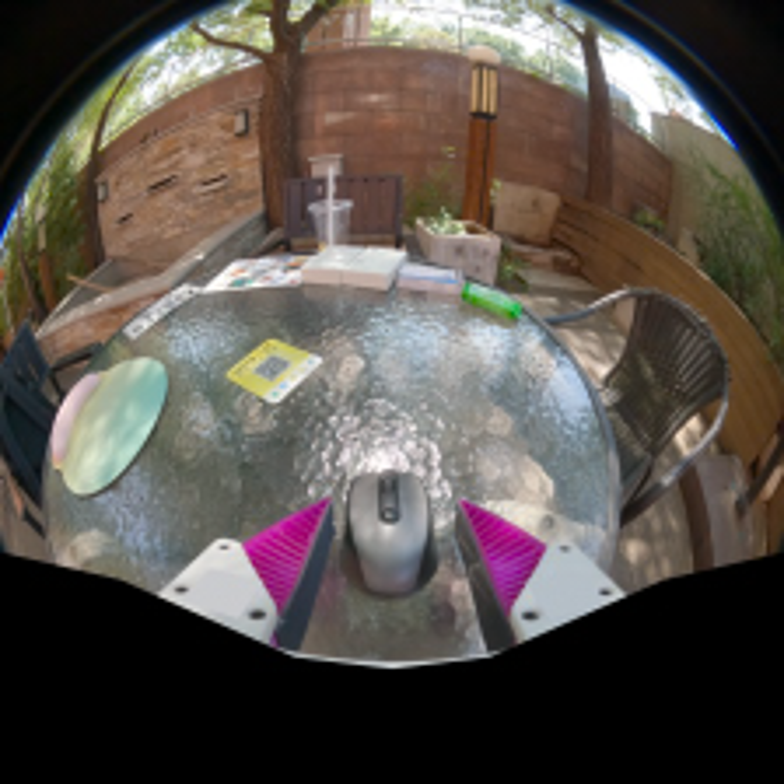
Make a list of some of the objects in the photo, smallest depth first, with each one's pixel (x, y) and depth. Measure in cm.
- gray computer mouse: [386, 516], 17.7 cm
- yellow card: [271, 369], 32.5 cm
- green plastic bottle: [477, 295], 42.5 cm
- white box: [341, 264], 47.6 cm
- clear plastic cup: [341, 208], 50.2 cm
- brown wooden bench: [376, 201], 103.5 cm
- white planter box: [477, 253], 159.2 cm

